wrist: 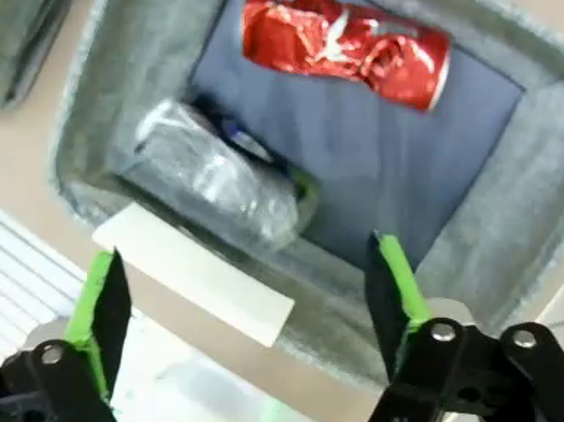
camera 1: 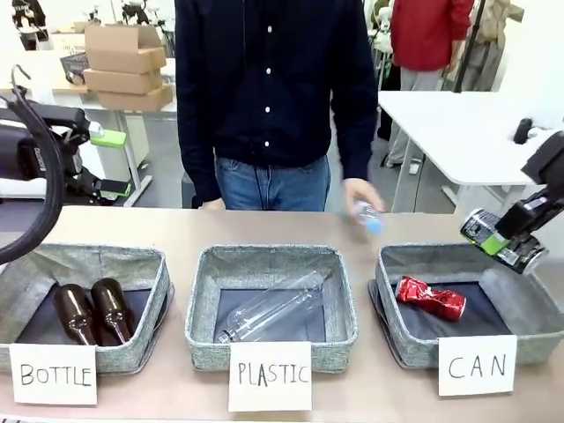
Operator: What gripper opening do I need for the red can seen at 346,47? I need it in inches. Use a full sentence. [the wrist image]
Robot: The red can seen at 346,47 is approximately 1.7 inches in width.
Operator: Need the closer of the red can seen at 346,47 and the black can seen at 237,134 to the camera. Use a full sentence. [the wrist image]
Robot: Of the red can seen at 346,47 and the black can seen at 237,134, the shallower in depth is the red can.
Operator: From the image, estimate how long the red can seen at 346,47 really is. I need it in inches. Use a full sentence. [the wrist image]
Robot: The object referred to as the red can seen at 346,47 is roughly 4.7 inches long.
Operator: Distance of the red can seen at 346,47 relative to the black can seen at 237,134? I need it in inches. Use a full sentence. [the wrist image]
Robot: Taking depth into account, the black can seen at 237,134 and the red can seen at 346,47 are 4.3 inches apart.
